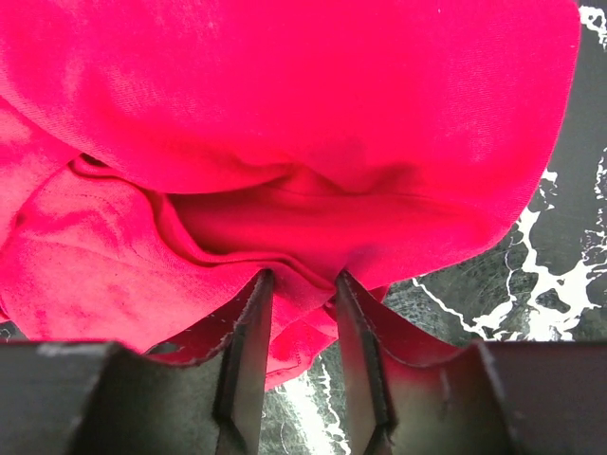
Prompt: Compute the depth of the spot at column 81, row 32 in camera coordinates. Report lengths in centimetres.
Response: 11.5 centimetres

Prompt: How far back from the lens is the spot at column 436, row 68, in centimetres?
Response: 12.3 centimetres

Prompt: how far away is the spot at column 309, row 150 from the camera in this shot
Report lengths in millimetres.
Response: 133 millimetres

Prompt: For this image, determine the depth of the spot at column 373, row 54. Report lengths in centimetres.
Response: 12.3 centimetres

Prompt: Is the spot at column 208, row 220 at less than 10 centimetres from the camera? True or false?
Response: false

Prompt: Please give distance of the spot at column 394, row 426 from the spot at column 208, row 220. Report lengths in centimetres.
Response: 11.2 centimetres

